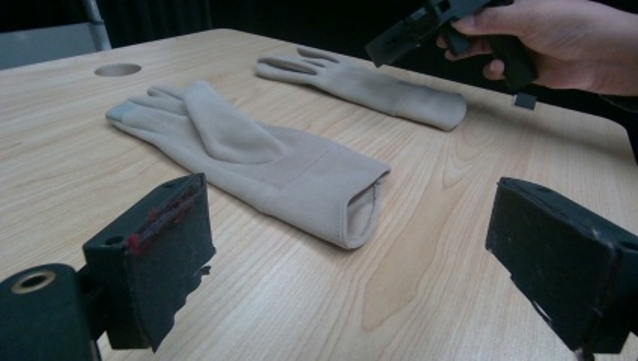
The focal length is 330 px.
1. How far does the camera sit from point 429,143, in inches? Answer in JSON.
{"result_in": 11.1}
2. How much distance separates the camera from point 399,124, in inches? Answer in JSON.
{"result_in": 12.2}
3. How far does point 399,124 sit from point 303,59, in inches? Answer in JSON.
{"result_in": 6.9}
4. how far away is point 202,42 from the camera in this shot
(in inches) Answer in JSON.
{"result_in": 19.9}
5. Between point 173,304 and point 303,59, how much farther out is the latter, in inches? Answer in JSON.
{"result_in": 13.4}
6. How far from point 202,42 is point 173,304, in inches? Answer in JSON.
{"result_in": 20.3}
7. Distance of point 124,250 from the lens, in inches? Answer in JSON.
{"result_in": 2.4}
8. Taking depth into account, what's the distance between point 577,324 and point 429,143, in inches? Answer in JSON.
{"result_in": 9.0}
